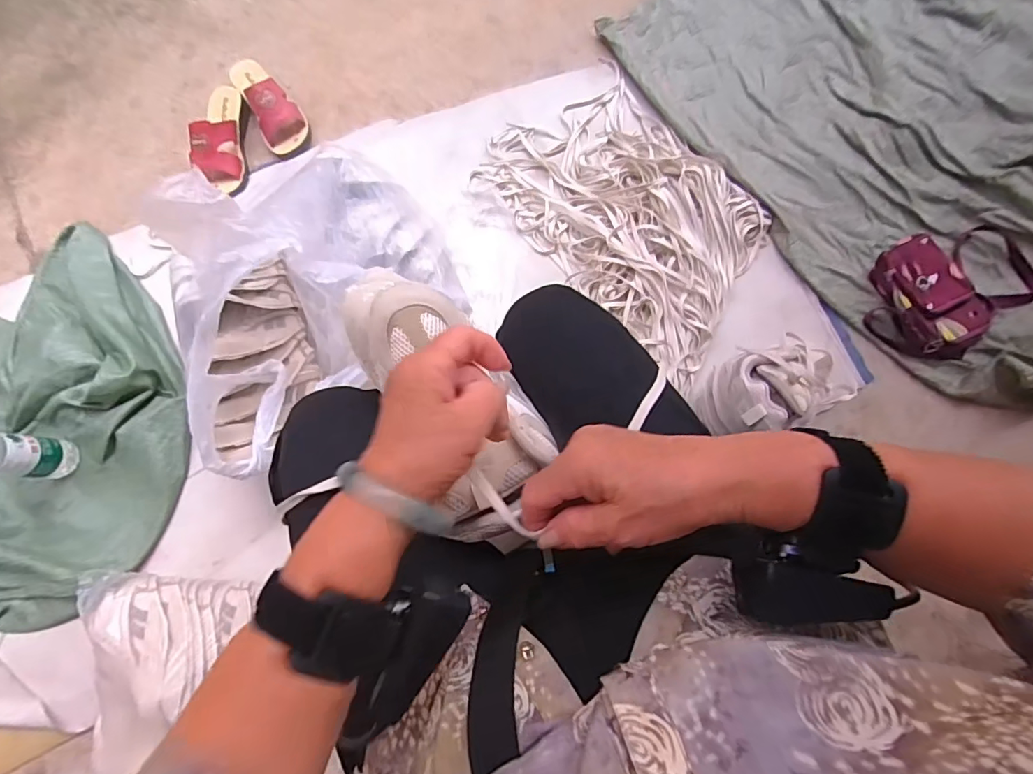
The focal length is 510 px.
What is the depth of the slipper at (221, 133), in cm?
94.6
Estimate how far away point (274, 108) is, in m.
0.92
